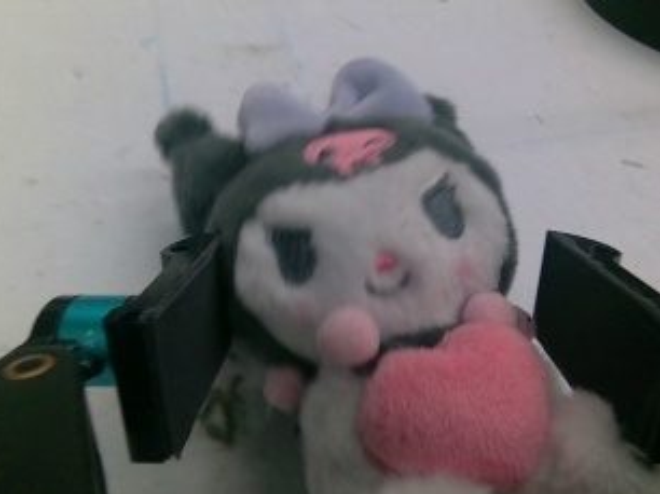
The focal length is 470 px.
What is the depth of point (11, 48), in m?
0.189
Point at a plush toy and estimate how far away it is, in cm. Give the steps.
Position in the image: (348, 199)
Edges: (263, 388), (512, 274)
Span in the image = √((512 - 263)² + (388 - 274)²) = 274 px
Physical span ≈ 4.9 cm
Depth = focal length × physical span / span in the image = 470 × 4.9 / 274 = 8.4 cm
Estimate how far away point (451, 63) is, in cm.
20.9
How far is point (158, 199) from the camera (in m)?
0.147
